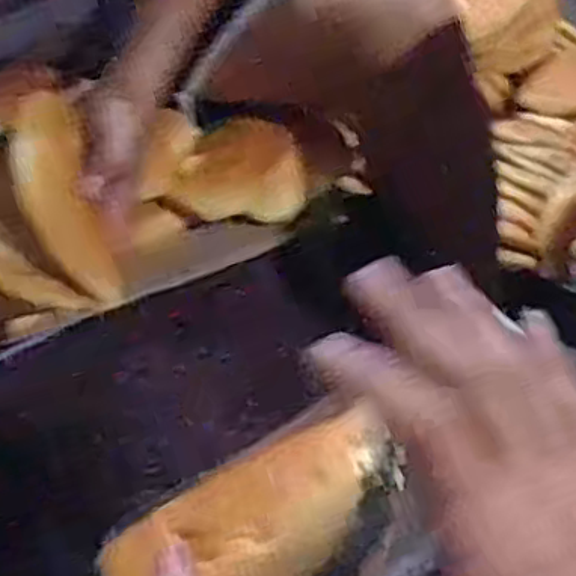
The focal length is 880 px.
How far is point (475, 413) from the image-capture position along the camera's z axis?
25.8 cm

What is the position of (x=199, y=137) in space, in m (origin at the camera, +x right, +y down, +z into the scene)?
(-0.080, -0.137, 0.811)

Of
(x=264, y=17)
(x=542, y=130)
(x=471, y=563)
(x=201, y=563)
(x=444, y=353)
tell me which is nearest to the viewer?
(x=471, y=563)

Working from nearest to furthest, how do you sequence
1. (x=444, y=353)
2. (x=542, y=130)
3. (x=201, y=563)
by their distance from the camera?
(x=444, y=353) < (x=201, y=563) < (x=542, y=130)

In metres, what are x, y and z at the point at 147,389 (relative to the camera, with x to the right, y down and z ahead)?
(-0.119, 0.086, 0.759)

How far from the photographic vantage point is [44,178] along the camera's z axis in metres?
0.517

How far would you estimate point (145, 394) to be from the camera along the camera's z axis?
75.8 centimetres

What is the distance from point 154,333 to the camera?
30.09 inches

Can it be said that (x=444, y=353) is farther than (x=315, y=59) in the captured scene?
No

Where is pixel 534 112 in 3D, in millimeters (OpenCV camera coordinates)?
(325, -232, 1135)

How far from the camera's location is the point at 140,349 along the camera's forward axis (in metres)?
0.760

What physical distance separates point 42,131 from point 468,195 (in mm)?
391

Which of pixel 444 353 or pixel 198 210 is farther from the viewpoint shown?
pixel 198 210

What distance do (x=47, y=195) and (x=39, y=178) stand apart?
0.010 m

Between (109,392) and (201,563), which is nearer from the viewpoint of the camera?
(201,563)

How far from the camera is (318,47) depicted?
0.724m

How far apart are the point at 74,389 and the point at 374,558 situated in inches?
17.66

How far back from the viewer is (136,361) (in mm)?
758

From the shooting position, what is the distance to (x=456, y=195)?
2.522 feet

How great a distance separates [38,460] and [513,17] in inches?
32.60

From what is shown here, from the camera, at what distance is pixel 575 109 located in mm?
1105

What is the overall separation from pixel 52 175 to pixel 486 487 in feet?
1.183

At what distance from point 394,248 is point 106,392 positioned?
0.917 ft
